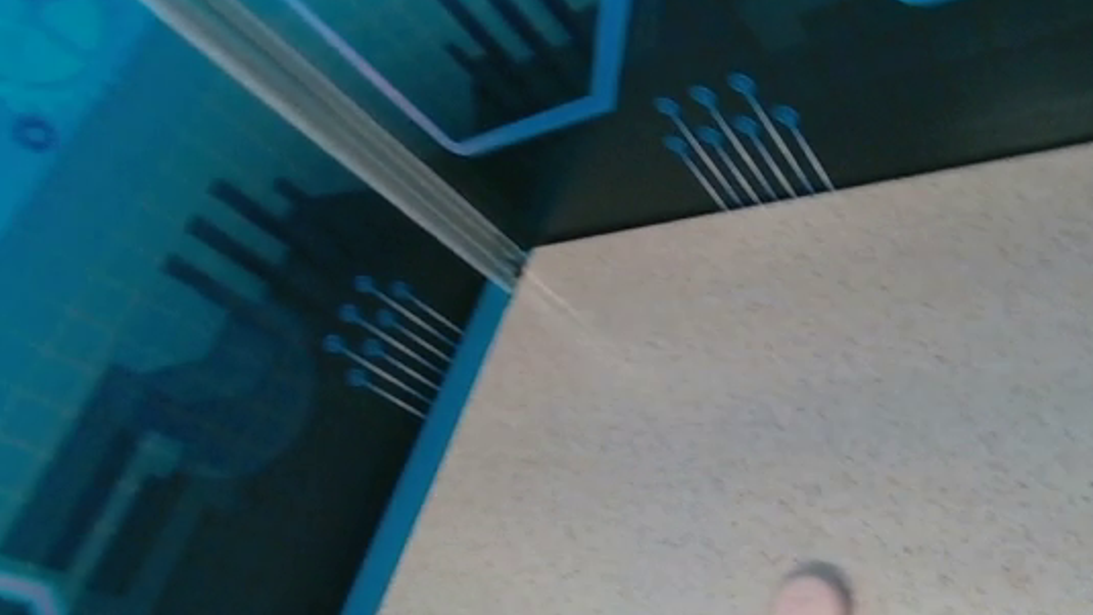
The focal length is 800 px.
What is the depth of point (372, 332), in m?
0.859
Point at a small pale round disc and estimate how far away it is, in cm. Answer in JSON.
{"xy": [812, 609], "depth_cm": 48.7}
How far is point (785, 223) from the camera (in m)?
0.692
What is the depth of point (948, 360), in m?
0.533
